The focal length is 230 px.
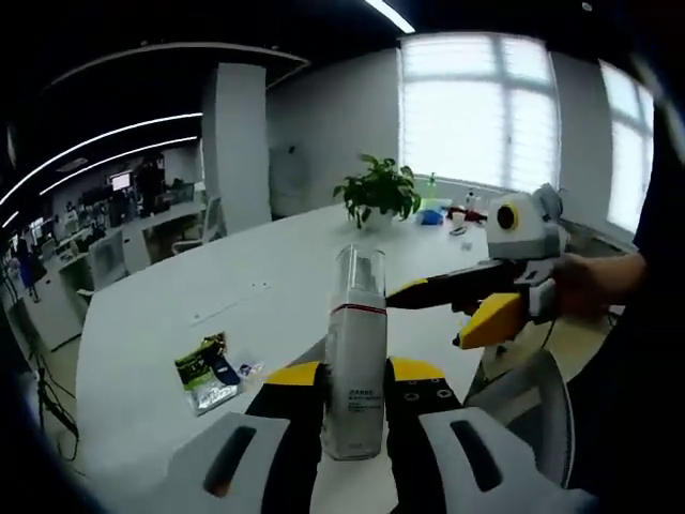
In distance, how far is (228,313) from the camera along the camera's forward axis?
0.520 meters

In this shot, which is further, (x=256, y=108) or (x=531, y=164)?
(x=256, y=108)

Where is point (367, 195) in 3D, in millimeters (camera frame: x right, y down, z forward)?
(86, -263, 938)

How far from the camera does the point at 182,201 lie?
115.00 inches

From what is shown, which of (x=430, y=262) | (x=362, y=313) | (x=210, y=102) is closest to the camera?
(x=362, y=313)

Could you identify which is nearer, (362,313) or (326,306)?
(362,313)

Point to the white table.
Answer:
(150, 311)

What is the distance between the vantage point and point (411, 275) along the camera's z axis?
0.682 metres

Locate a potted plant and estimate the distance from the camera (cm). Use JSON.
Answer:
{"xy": [375, 191], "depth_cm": 91.6}

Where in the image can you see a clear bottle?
(354, 364)

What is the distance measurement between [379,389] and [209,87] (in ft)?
11.678

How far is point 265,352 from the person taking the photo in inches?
16.14

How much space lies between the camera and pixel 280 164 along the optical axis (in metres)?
3.450

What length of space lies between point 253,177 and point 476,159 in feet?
8.965

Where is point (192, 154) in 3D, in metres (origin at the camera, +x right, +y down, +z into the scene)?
(-4.066, -2.684, 4.466)

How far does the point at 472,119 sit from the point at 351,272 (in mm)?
2431

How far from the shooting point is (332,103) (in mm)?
2525

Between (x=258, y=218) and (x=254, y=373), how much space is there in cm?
298.9

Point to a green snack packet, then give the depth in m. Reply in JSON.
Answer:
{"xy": [202, 362], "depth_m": 0.360}

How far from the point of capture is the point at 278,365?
38.1cm

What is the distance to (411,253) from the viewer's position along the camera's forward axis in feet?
2.744
